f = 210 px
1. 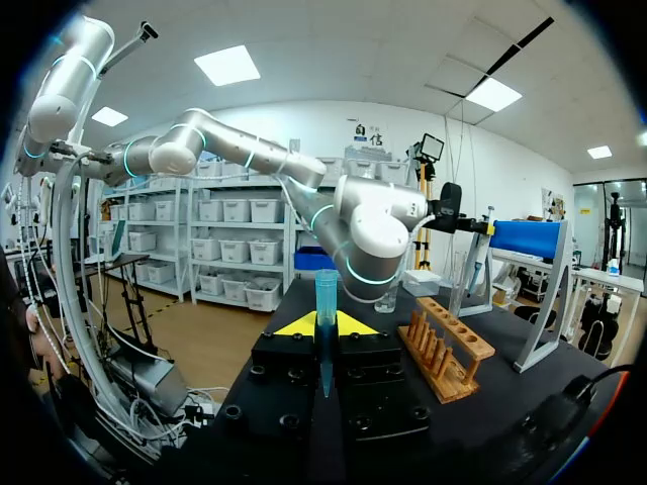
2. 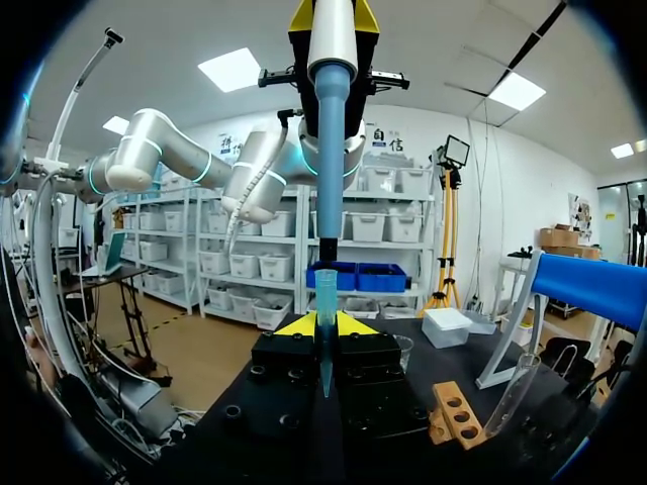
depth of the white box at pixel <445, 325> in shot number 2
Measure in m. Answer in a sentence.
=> The camera is 0.44 metres from the white box at pixel <445, 325> in shot number 2.
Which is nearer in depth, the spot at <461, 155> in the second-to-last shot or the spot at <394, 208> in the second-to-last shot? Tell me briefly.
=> Should be the spot at <394, 208> in the second-to-last shot.
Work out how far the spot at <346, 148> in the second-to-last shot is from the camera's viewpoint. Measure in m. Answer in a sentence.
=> Its depth is about 2.46 metres.
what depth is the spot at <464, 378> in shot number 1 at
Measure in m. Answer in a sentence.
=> I'd estimate 0.22 metres.
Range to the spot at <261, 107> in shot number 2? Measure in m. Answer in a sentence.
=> That's 2.36 metres.
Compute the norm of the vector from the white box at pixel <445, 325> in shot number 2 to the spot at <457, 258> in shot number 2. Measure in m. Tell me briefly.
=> Straight line: 2.12 metres.
